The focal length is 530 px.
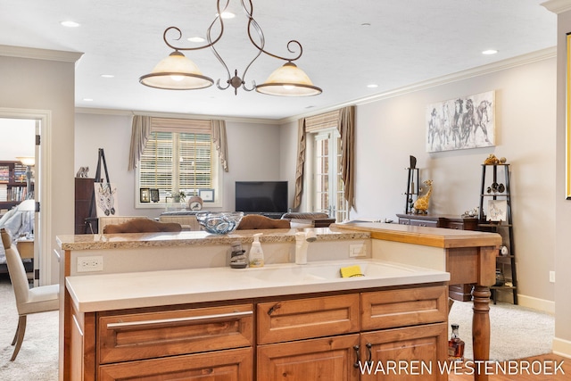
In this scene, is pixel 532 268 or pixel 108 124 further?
pixel 108 124

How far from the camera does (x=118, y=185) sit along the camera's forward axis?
380 inches

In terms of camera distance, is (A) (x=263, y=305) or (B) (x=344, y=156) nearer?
(A) (x=263, y=305)

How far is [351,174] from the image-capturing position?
8.37 meters

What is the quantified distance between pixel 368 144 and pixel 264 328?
619 cm

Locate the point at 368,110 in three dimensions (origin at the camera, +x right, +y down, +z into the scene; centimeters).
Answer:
(126, -122, 801)

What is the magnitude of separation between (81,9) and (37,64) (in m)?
1.59

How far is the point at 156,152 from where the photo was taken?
10070mm

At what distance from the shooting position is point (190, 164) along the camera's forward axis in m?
10.4

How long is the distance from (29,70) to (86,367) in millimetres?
4472

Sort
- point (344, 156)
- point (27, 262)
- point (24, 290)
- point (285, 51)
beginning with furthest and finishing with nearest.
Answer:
point (344, 156), point (27, 262), point (285, 51), point (24, 290)

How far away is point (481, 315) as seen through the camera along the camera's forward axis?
2658mm

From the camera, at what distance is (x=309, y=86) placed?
3027 millimetres

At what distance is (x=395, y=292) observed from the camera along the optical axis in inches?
93.6

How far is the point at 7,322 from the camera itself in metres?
4.83

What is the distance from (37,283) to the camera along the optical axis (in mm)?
5461

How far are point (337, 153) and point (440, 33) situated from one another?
4371mm

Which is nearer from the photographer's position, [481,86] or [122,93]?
[481,86]

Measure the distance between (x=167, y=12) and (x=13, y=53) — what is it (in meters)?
2.12

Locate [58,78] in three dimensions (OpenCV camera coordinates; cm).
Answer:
(-238, -117, 554)

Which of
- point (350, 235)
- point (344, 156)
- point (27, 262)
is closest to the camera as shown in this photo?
point (350, 235)

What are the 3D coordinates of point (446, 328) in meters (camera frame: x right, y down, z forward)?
(0.76, 0.65, 2.49)

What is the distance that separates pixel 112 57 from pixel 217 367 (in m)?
4.55
